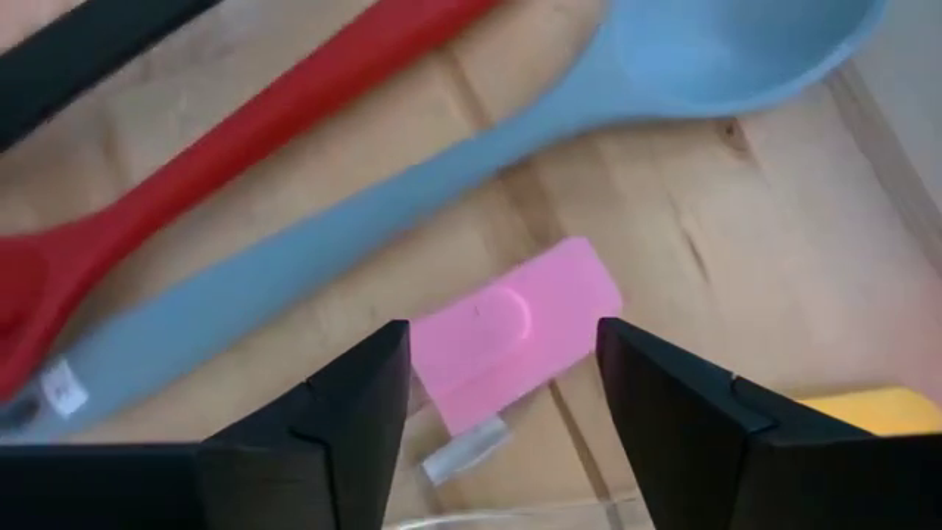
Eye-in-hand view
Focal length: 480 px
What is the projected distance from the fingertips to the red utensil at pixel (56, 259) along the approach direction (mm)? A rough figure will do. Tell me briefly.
About 18 millimeters, forward only.
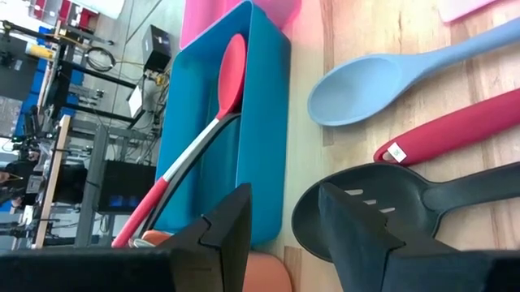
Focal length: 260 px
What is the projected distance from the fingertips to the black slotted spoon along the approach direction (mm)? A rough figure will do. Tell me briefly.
About 57 millimeters, forward only.
